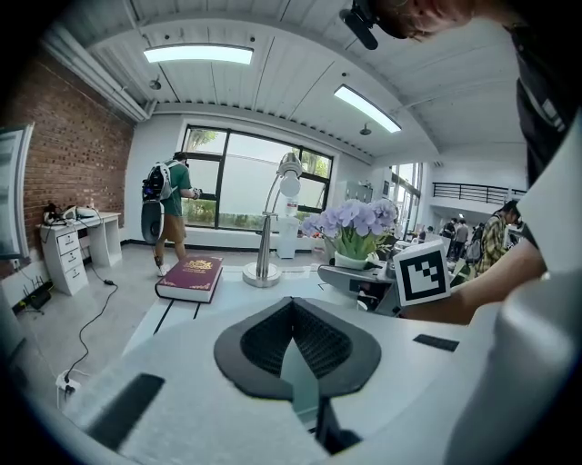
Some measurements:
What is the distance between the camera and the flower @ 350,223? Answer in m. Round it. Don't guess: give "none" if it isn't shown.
0.2

